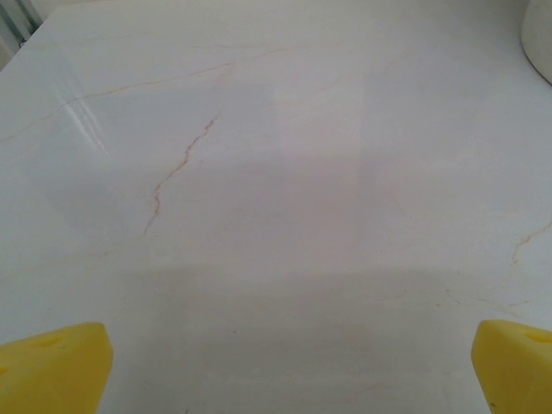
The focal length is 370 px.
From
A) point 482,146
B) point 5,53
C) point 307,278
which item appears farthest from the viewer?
point 5,53

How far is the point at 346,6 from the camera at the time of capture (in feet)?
1.055

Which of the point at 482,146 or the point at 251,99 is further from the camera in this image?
the point at 251,99

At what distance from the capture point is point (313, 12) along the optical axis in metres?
0.322

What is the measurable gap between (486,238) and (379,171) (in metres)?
0.062

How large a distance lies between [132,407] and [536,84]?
0.936 feet

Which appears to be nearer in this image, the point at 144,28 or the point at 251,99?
the point at 251,99

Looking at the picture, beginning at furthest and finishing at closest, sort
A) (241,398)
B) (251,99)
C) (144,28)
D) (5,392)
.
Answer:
(144,28) → (251,99) → (241,398) → (5,392)

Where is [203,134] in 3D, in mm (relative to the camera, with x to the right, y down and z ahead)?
(-46, -47, 235)

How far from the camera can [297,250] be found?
0.571 feet

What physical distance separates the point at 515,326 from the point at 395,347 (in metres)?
0.064

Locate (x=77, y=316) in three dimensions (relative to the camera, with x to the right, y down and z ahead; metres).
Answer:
(-0.090, 0.050, 0.166)

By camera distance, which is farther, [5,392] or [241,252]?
[241,252]

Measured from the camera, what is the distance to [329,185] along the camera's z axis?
7.75 inches

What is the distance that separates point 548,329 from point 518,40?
0.221 m

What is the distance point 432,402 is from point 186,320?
0.334 feet

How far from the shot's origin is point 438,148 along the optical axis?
0.669ft

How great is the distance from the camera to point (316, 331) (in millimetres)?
149

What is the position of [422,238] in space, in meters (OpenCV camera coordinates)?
(0.069, 0.015, 0.170)

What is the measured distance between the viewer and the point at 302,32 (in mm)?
301

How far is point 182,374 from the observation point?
0.145m

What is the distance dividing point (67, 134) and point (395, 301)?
23.7 centimetres

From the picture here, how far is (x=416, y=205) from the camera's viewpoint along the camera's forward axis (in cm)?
18.2
